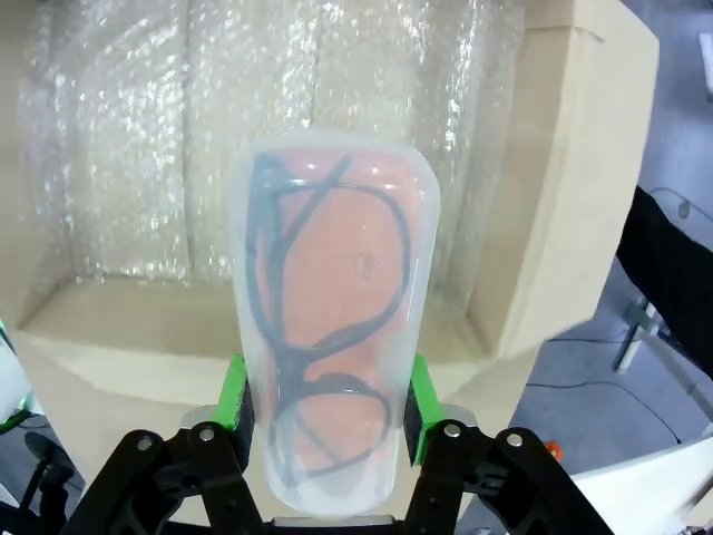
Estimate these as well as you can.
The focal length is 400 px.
For my lab report, what is the width of the case at (x=332, y=323)?
=> Somewhere near 2.3 inches.
Guess how far the case at (x=332, y=323) is from the lens.
=> I'd say 4.7 inches.
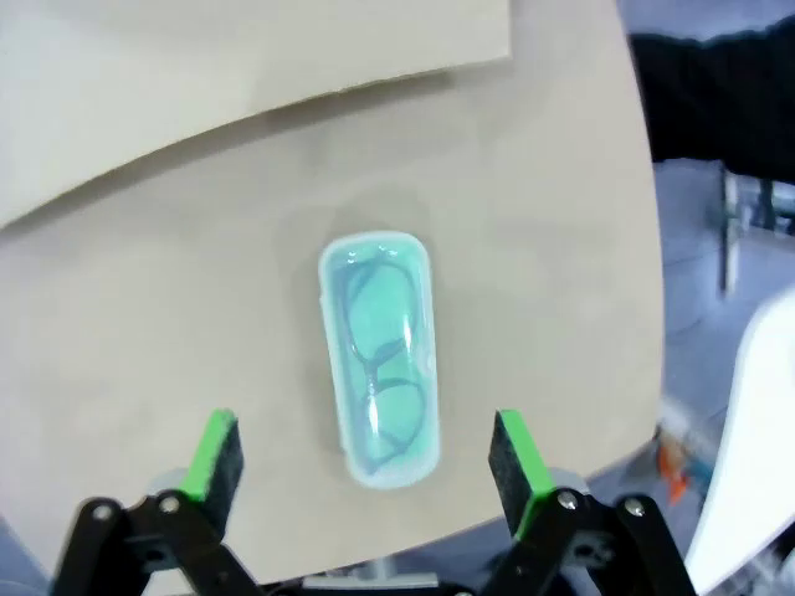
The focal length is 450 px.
For my lab report, what is the width of the green case at (x=379, y=374)?
=> Somewhere near 2.5 inches.
Guess how far the green case at (x=379, y=374) is from the lens.
=> I'd say 10.0 inches.
